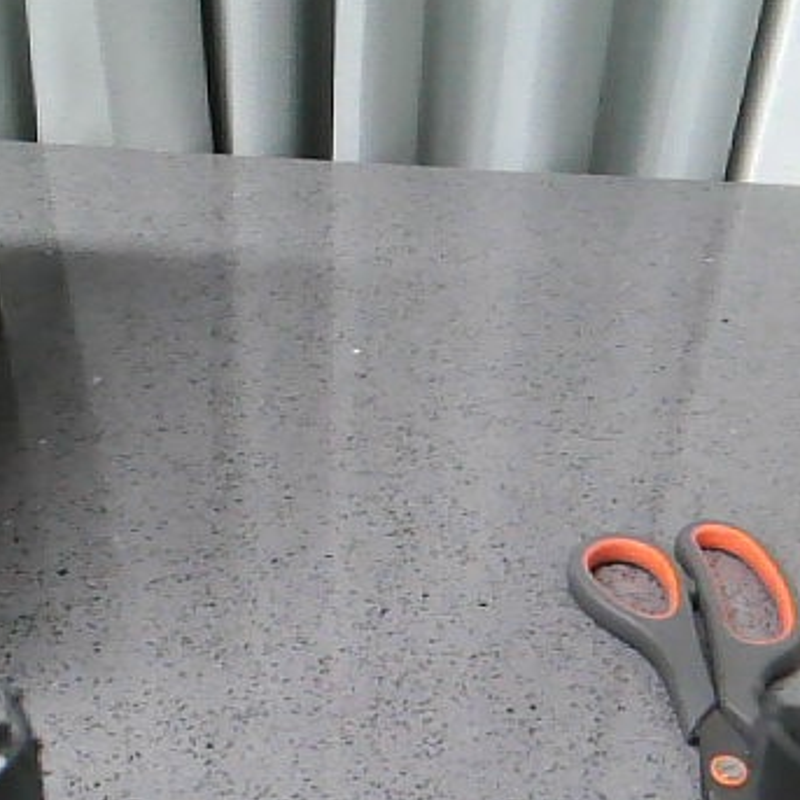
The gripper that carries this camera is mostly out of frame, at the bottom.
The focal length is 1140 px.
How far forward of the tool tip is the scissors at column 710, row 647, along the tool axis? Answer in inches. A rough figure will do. Around 9 inches.
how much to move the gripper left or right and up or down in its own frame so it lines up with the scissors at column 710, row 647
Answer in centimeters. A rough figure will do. Right by 10 centimeters, then down by 11 centimeters.
